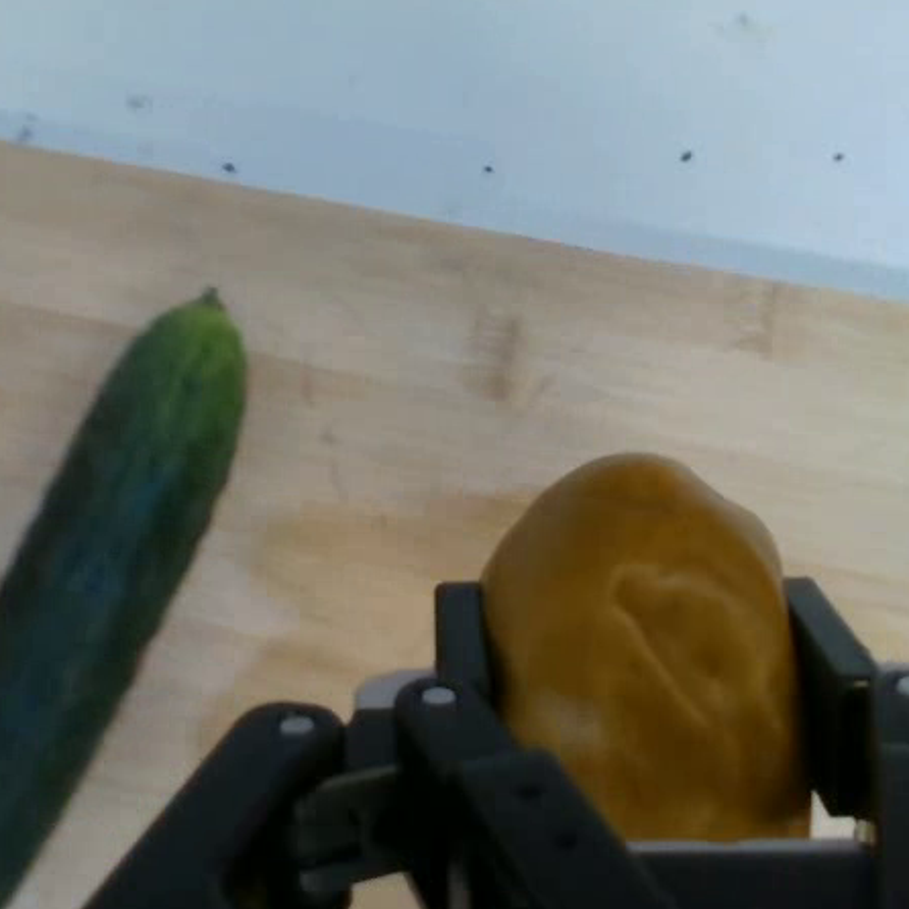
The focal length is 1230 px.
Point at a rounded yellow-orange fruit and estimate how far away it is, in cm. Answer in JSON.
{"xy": [643, 620], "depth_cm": 15.4}
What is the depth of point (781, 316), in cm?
31.7
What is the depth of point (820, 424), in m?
0.312
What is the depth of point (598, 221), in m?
0.349
